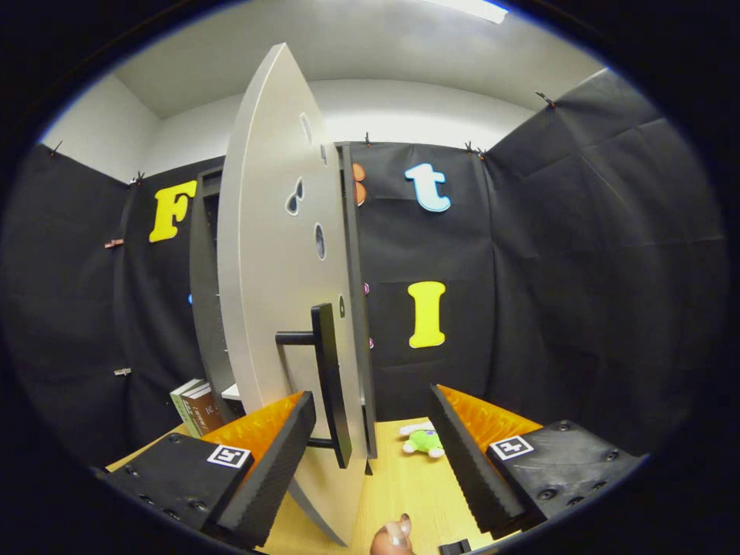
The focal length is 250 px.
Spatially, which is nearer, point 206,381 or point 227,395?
point 227,395

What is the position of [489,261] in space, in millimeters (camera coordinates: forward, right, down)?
(1050, 539, -86)

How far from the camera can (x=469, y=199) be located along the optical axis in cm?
105.7

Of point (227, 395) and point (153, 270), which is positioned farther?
point (153, 270)

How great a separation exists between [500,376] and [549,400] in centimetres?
30.8

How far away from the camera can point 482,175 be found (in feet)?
3.531

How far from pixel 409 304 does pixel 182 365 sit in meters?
1.018

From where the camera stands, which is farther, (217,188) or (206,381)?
(206,381)

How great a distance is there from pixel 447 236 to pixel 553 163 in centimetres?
58.7

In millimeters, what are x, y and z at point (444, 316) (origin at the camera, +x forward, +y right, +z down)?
(1021, 314, 186)

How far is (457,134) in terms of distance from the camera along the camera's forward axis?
108.2 cm

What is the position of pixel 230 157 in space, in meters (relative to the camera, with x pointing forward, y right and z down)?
(0.121, -0.084, -0.085)

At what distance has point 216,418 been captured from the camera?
54.5cm

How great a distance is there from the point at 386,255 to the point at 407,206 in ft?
0.849

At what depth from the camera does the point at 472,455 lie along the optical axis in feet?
0.218

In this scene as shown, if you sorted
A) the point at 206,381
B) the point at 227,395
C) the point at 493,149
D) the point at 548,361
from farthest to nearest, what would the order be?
the point at 493,149
the point at 548,361
the point at 206,381
the point at 227,395

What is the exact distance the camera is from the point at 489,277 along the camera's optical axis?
3.435 feet

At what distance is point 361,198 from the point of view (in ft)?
3.288

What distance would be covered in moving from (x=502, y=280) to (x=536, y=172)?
56.4cm

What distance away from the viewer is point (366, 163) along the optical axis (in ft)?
3.339

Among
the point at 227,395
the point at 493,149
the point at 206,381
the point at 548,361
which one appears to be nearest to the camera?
the point at 227,395

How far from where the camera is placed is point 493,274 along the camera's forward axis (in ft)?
3.447

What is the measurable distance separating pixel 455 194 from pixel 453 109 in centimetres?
69.0
